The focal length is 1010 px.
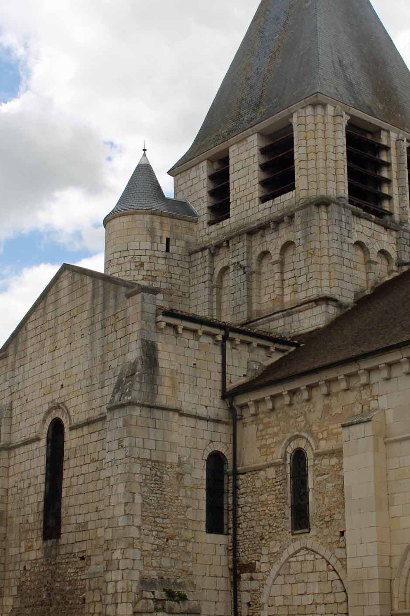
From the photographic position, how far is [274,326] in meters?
28.3

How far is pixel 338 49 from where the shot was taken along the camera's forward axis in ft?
105

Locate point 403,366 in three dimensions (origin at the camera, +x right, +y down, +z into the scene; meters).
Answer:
(3.96, 1.16, 19.91)

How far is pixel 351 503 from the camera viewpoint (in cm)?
2000

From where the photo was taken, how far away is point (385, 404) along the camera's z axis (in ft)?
66.4

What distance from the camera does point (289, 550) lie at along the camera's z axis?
21.6 m

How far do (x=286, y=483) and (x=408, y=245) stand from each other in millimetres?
10863

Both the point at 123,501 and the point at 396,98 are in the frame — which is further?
the point at 396,98

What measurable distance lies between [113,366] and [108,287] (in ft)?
6.71

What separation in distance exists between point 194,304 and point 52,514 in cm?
899

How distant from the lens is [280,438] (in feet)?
74.2

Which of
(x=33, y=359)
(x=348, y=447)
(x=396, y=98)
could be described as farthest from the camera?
(x=396, y=98)

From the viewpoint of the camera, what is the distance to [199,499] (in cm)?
2271

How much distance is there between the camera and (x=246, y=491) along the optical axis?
75.9ft

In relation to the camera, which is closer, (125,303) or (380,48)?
(125,303)

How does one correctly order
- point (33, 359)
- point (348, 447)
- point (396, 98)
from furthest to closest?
point (396, 98) > point (33, 359) > point (348, 447)

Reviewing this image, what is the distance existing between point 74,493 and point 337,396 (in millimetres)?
6913

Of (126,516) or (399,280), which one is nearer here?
(126,516)

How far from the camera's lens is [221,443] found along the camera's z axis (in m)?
23.6

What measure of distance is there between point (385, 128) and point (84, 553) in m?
16.2

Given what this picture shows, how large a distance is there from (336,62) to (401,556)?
17432 mm

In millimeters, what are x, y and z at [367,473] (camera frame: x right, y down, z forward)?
(3207, 3269, 19760)

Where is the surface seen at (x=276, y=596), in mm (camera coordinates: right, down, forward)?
(1554, 6233, 21648)
